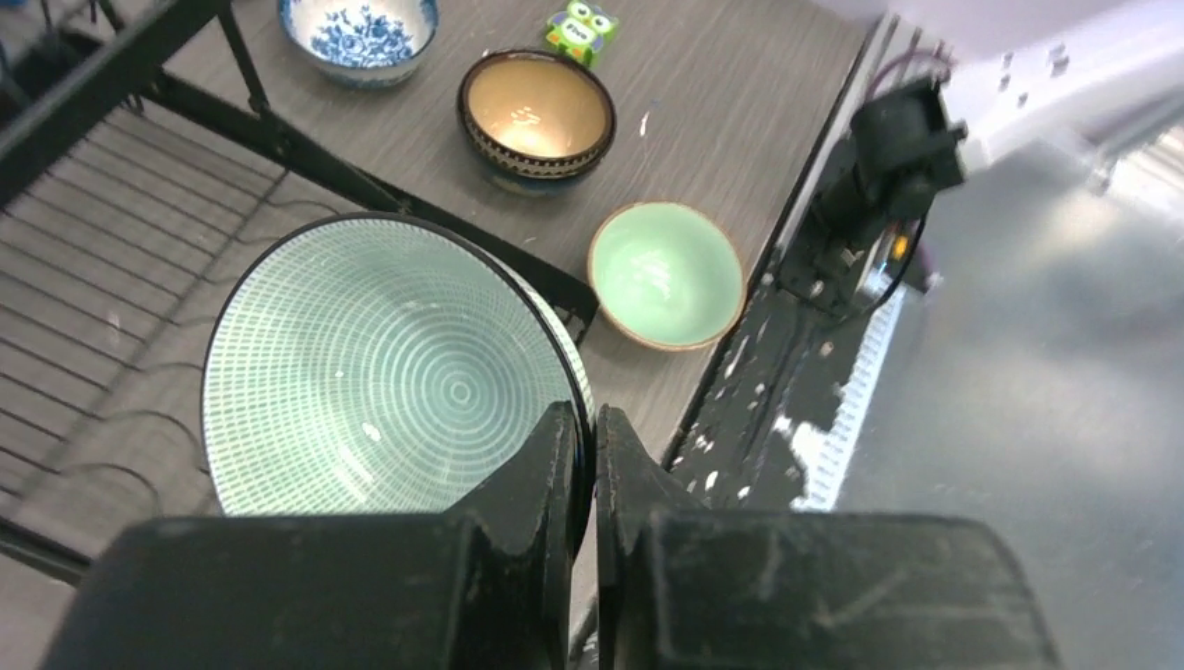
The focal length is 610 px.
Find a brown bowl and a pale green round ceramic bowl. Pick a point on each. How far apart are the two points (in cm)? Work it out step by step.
Brown bowl: pixel (536, 112), depth ≈ 49.8 cm
Pale green round ceramic bowl: pixel (663, 261), depth ≈ 47.6 cm
Gap across the image ≈ 16.3 cm
Depth gap = 49.8 - 47.6 = 2.2 cm
Total distance = √(gap across the image² + depth gap²) = √(16.3² + 2.2²) = 16.4 cm
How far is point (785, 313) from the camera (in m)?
0.521
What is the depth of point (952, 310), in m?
0.565
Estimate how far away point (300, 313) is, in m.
0.166
